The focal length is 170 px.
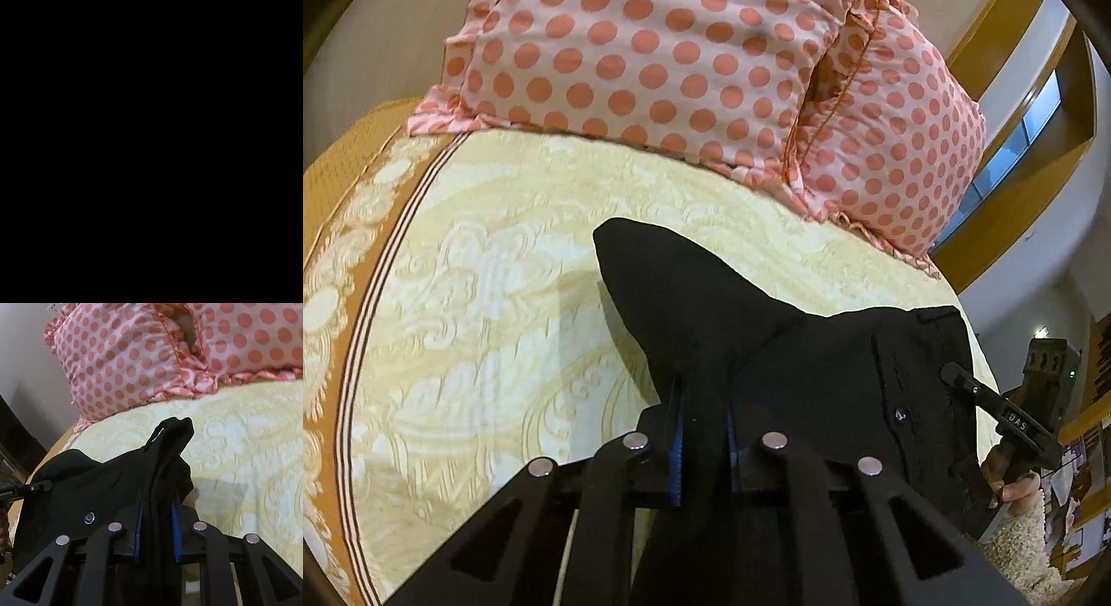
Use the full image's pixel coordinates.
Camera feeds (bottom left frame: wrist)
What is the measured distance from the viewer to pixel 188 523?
0.086 metres

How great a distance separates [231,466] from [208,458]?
0.109 feet

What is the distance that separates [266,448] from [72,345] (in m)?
0.560

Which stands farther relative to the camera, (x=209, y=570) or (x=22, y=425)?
(x=22, y=425)

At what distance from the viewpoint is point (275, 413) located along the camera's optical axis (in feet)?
0.598

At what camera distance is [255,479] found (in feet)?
0.474

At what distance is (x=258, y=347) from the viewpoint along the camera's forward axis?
0.214 metres

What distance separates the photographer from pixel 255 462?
0.156 metres

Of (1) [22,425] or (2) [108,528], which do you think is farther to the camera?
(1) [22,425]

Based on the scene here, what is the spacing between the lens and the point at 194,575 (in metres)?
0.109

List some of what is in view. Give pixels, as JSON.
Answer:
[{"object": "metal button", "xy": [89, 517]}, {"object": "pants", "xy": [107, 480]}]

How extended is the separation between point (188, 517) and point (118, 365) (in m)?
0.406

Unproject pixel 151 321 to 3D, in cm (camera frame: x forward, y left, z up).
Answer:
(30.7, 0.3, 30.4)

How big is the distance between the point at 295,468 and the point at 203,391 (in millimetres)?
228

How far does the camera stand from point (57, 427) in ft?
3.115

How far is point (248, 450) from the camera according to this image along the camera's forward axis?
6.75 inches

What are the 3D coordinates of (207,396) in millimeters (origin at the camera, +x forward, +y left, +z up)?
(296, -104, 108)

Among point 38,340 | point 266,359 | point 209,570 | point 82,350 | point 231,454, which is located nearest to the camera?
point 209,570
